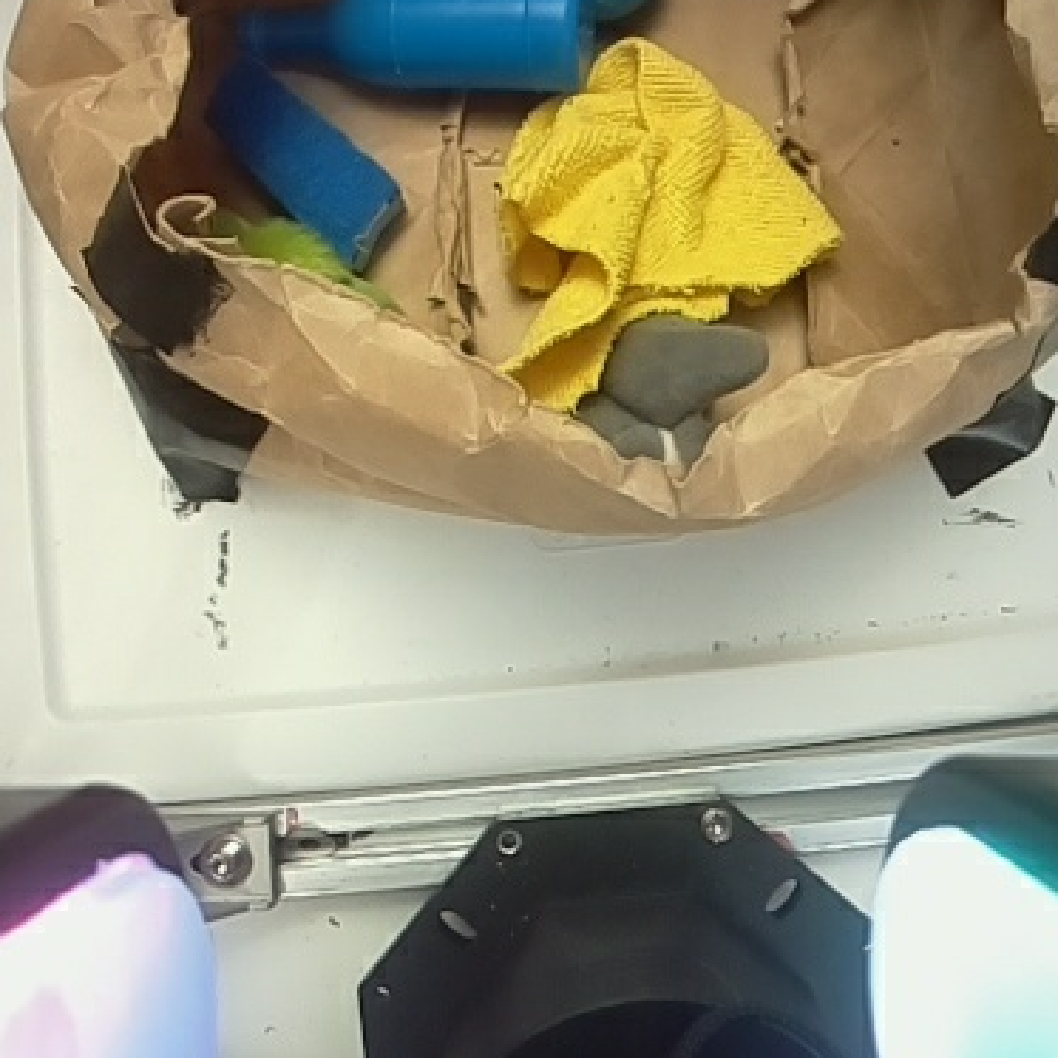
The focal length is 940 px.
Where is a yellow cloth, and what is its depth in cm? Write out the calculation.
Pixel: (662, 199)
Edge pixels: (513, 283), (760, 127)
Span in pixels = sqrt((760 - 513)**2 + (283 - 127)**2) = 292 px
Real span ~ 8.5 cm
Distance = focal length * real span / span in pixels = 940 * 8.5 / 292 = 27.4 cm
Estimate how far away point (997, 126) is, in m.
0.275
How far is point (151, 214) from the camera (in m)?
0.163
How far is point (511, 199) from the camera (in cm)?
24.1
